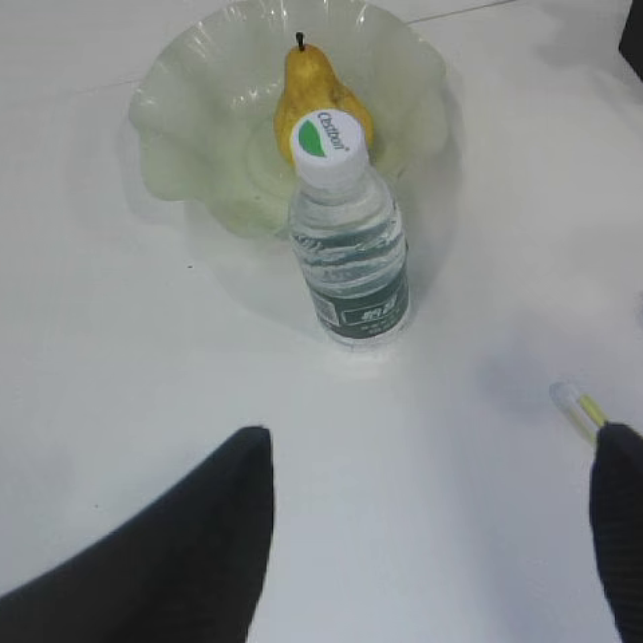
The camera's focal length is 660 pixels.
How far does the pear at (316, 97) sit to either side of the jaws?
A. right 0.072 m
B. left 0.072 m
B. left 0.072 m
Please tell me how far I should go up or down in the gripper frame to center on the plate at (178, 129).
up 0.017 m
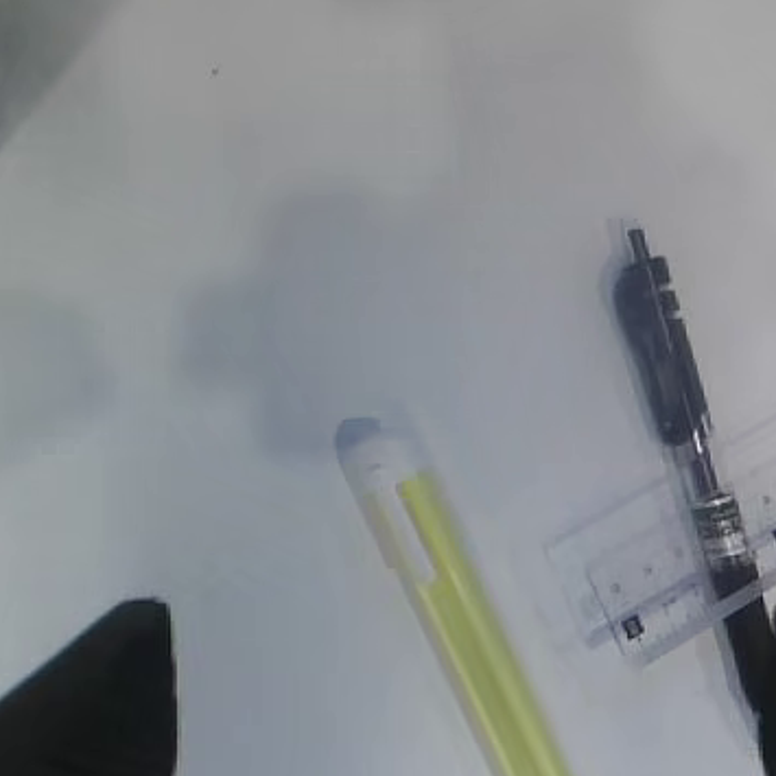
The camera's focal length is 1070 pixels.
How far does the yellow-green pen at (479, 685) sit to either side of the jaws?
right 0.004 m
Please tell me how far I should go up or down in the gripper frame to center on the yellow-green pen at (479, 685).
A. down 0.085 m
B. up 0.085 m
A. down 0.085 m
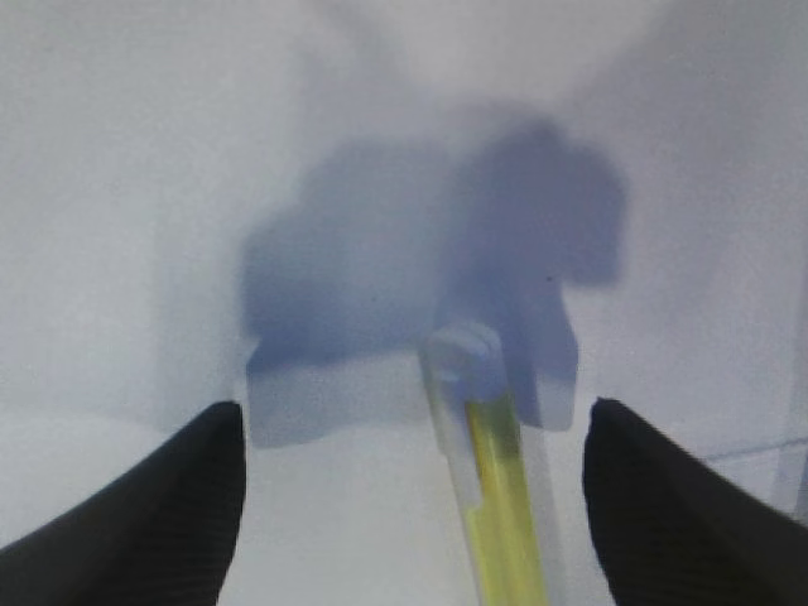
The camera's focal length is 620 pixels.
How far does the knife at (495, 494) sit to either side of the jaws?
right 0.016 m
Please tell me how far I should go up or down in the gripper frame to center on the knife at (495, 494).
down 0.011 m
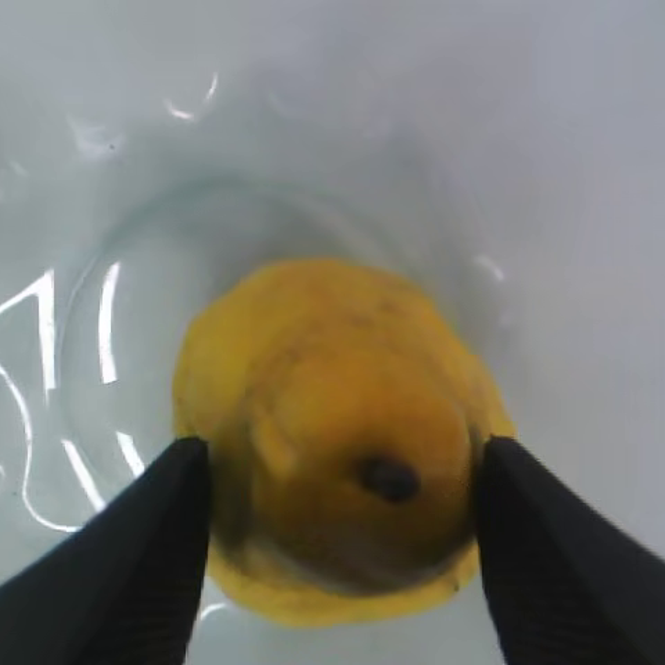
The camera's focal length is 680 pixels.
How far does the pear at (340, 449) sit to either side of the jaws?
left 0.001 m
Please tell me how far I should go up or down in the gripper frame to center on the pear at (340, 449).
up 0.017 m
